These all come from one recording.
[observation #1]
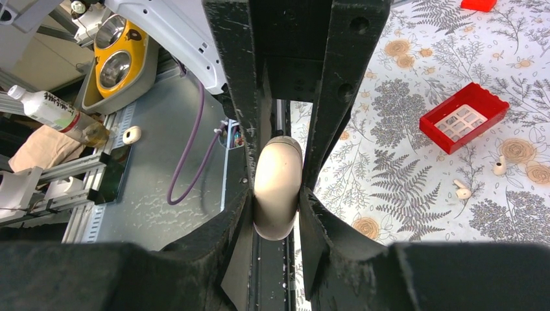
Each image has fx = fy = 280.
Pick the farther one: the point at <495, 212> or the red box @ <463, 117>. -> red box @ <463, 117>
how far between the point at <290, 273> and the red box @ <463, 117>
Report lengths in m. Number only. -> 0.368
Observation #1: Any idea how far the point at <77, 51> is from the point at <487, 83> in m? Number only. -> 2.962
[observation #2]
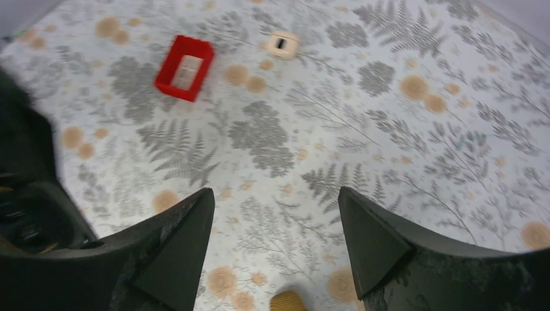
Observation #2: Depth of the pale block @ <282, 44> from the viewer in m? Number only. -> 0.456
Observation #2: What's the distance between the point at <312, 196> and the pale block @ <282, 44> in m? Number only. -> 0.249
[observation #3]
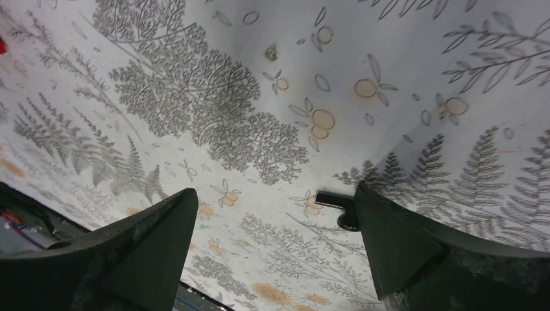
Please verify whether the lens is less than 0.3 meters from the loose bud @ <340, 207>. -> Yep
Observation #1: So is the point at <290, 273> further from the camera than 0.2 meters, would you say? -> Yep
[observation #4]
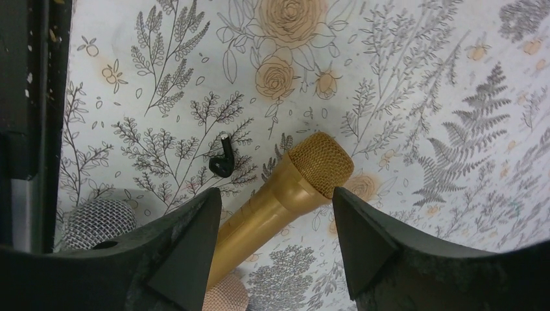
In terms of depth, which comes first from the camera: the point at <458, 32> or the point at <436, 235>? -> point at <458, 32>
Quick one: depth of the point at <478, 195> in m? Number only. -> 0.338
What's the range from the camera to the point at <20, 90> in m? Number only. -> 0.148
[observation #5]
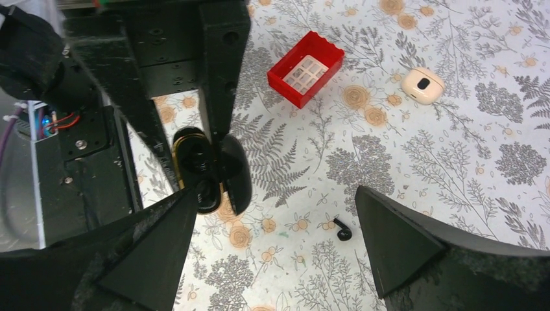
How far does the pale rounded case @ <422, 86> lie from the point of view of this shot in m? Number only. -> 0.382
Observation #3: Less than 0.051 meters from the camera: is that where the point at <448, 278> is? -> Nope
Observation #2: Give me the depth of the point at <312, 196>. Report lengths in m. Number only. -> 0.414
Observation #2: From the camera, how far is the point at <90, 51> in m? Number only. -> 0.518
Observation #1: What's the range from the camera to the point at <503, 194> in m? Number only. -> 0.372
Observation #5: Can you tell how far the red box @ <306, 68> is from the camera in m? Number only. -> 0.426
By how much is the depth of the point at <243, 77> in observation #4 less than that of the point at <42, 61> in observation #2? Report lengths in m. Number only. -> 0.343
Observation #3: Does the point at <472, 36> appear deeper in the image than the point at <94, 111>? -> Nope
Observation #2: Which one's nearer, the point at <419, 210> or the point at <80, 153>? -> point at <419, 210>
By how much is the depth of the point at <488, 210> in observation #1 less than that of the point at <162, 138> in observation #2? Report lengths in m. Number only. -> 0.090
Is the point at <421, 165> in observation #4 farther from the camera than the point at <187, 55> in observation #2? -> Nope
